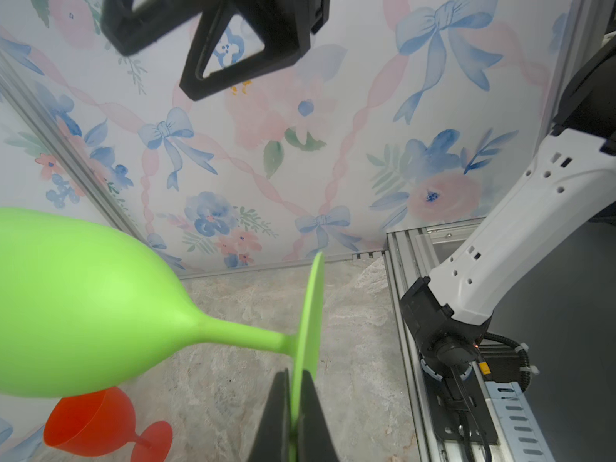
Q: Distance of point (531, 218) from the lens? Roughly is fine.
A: around 0.25 metres
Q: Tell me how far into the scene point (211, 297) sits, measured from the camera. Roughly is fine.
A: around 0.65 metres
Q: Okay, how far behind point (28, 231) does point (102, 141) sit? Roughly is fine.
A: around 0.48 metres
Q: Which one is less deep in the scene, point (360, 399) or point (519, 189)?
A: point (519, 189)
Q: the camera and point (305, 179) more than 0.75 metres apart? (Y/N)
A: N
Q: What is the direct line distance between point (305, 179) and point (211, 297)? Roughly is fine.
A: around 0.37 metres
